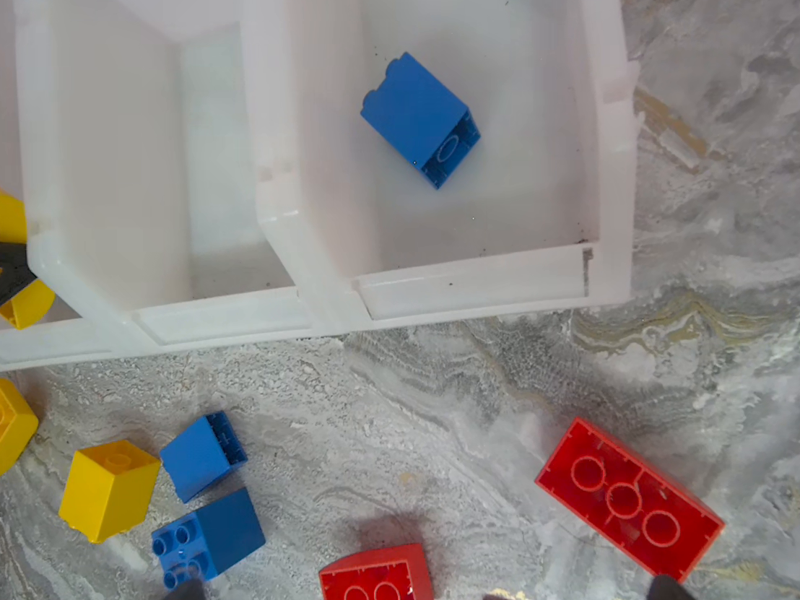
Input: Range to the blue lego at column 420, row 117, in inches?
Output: approximately 8.1 in
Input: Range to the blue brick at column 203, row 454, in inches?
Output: approximately 10.5 in
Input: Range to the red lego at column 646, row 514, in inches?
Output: approximately 7.6 in
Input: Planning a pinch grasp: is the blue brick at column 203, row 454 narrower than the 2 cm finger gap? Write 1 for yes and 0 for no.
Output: 0
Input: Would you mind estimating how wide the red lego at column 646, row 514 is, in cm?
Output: approximately 3.2 cm
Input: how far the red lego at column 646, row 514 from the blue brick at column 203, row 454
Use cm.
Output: approximately 22.1 cm
